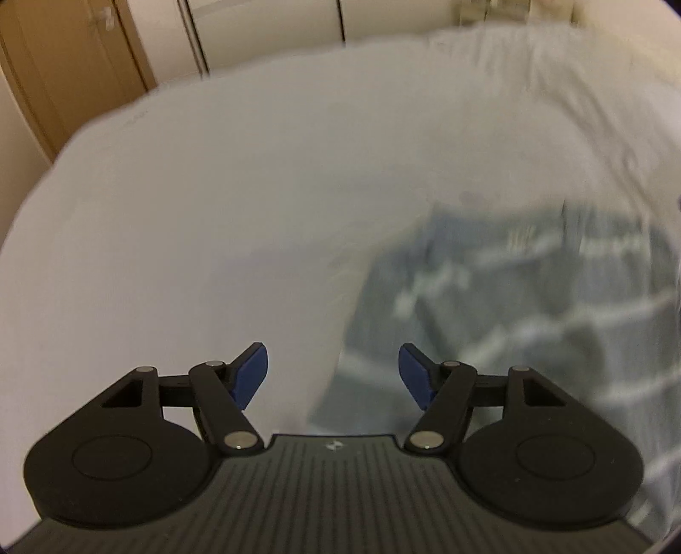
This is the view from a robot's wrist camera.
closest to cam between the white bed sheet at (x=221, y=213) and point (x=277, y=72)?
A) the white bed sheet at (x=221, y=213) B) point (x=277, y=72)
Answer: A)
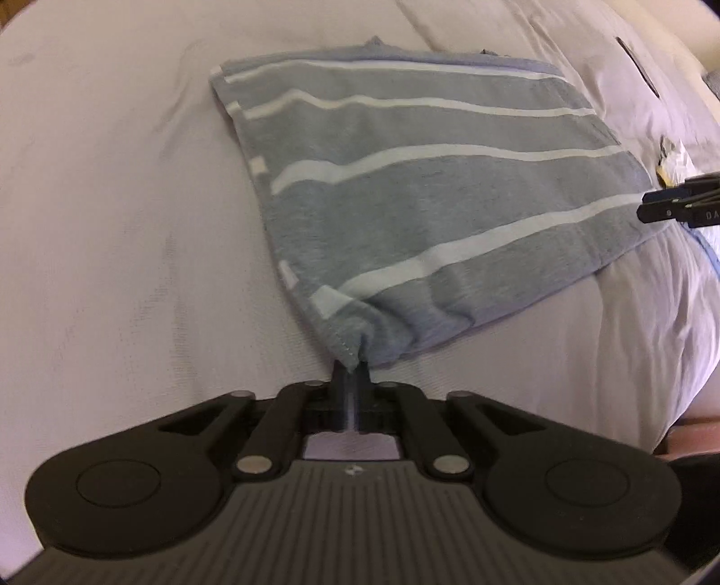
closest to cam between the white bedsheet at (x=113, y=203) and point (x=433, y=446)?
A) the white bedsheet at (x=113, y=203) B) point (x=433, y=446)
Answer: B)
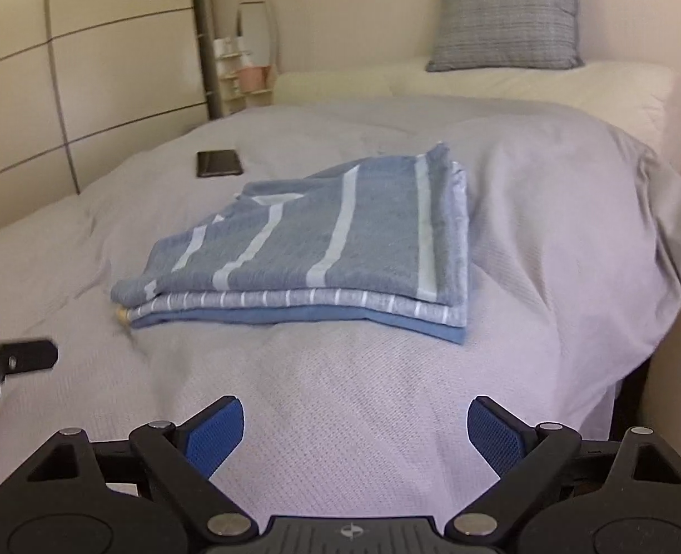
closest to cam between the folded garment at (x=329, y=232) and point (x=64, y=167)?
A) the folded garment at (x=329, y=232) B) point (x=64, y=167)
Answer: A)
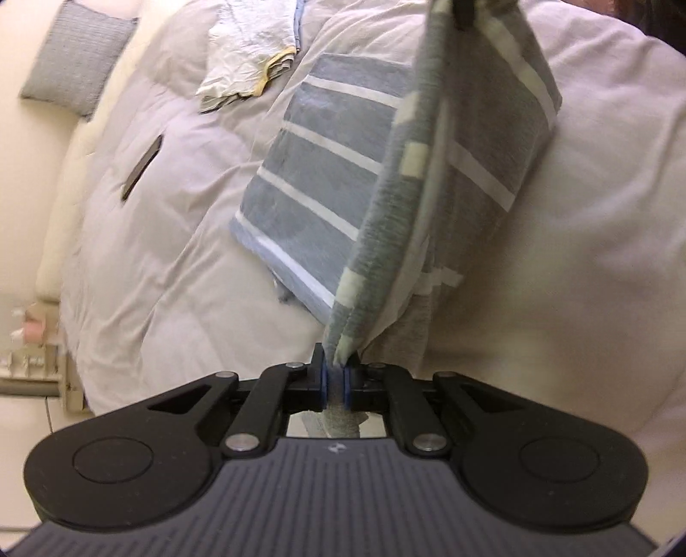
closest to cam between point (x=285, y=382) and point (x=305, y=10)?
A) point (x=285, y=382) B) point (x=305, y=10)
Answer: A)
